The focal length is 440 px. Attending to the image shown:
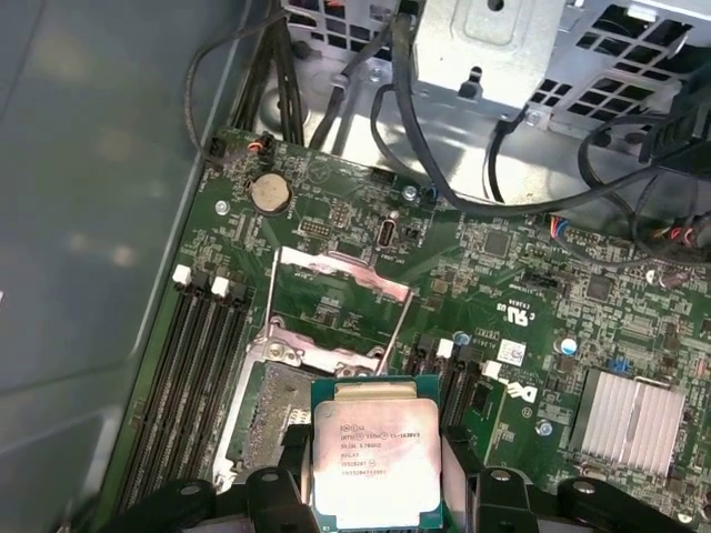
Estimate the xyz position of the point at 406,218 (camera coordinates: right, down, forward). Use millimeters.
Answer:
(28, -28, 236)

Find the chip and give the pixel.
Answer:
(378, 453)

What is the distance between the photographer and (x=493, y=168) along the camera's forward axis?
240 mm

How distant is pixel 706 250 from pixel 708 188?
32 mm

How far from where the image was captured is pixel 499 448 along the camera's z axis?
22.6cm

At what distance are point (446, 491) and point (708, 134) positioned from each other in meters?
0.160

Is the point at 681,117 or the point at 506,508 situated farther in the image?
the point at 681,117

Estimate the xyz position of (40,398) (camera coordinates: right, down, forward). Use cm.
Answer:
(-11.8, 4.8, 16.5)

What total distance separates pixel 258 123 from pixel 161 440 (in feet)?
0.600

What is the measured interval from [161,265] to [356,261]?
0.333ft

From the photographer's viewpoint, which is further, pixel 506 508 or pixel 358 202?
pixel 358 202

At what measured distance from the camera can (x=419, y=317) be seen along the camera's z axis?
23.2cm

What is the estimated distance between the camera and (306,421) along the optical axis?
227mm

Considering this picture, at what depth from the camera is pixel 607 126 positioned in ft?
0.739

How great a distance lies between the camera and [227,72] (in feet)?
0.776

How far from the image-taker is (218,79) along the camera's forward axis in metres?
0.230

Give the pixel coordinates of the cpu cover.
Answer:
(346, 270)

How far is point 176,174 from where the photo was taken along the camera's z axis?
21.7cm

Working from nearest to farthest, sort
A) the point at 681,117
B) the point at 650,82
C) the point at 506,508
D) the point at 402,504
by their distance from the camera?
the point at 506,508
the point at 402,504
the point at 681,117
the point at 650,82
